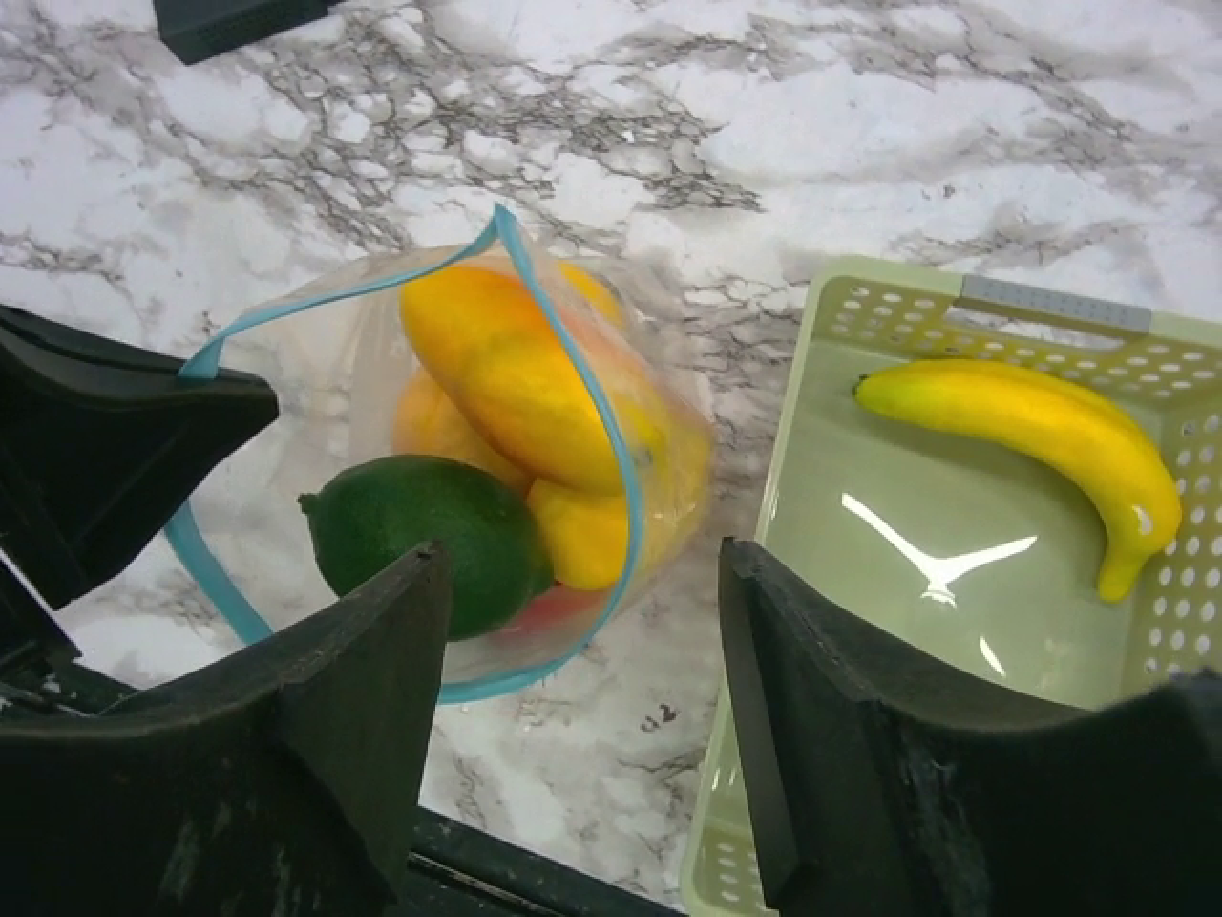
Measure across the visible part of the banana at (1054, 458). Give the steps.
Real size ~ 13.3 cm
Edges: (930, 359), (1164, 546)
Size in pixels = sqrt((1164 - 930)**2 + (546 - 359)**2) = 300 px
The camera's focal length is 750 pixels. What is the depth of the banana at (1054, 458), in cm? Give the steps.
Distance = focal length * real size / size in pixels = 750 * 13.3 / 300 = 33.2 cm
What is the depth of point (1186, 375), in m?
0.34
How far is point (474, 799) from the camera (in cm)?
40.3
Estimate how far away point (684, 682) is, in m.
0.40
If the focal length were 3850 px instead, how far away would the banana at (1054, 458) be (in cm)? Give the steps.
Distance = focal length * real size / size in pixels = 3850 * 13.3 / 300 = 170.7 cm
